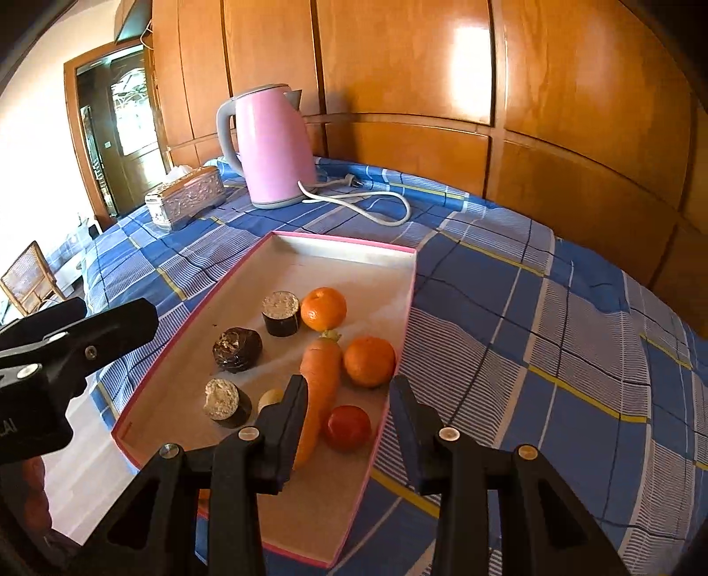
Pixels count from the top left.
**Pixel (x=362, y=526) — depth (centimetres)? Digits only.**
12.9

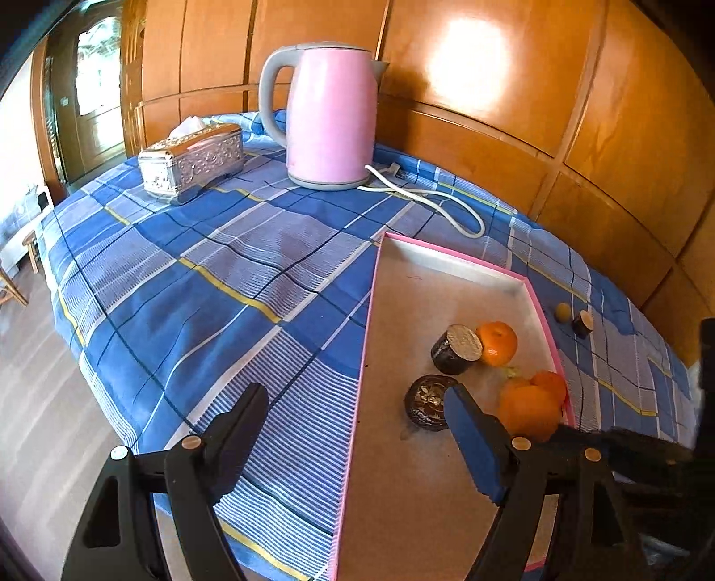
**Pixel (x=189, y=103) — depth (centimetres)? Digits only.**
61.1

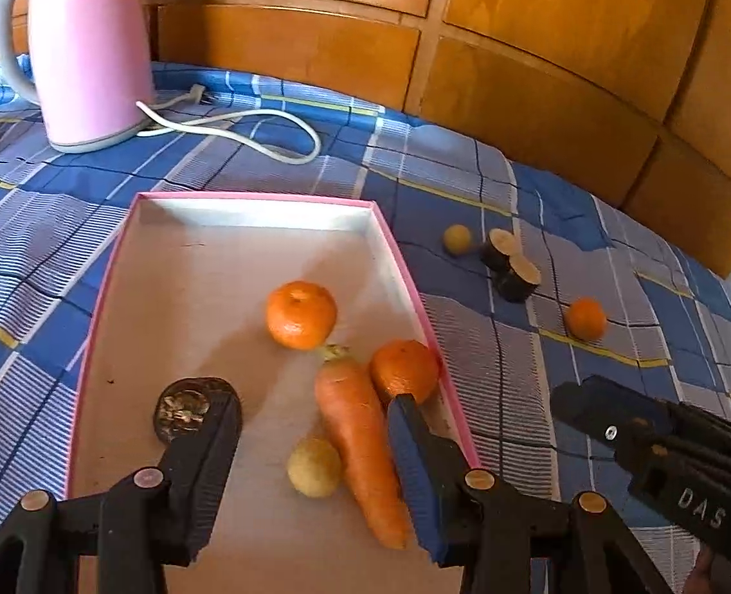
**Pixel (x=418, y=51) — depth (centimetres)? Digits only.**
44.6

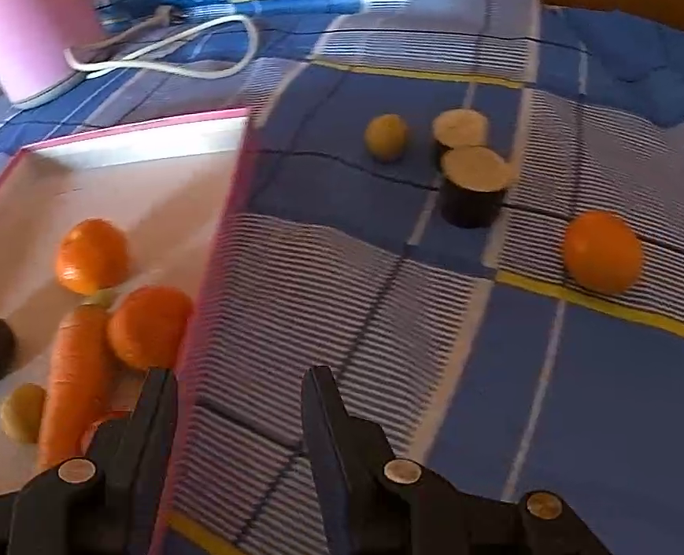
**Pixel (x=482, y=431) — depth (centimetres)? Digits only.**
17.2

